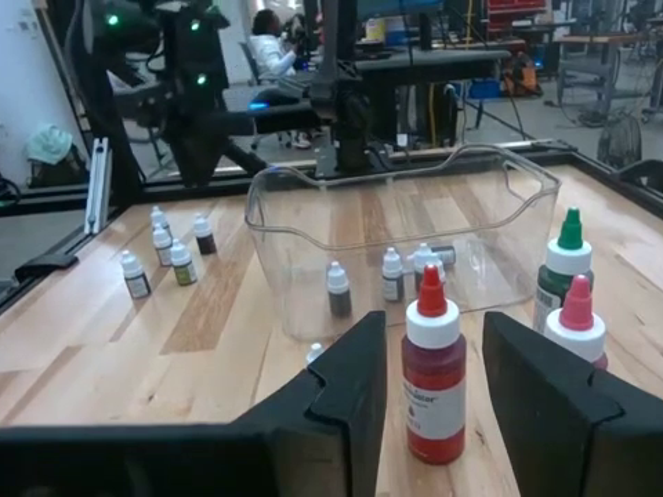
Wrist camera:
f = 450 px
For the red-capped bottle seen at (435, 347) to get to the cap seen at (576, 315), it must be dragged across the image to the right.
best vertical move in the frame to get away from the red-capped bottle: up
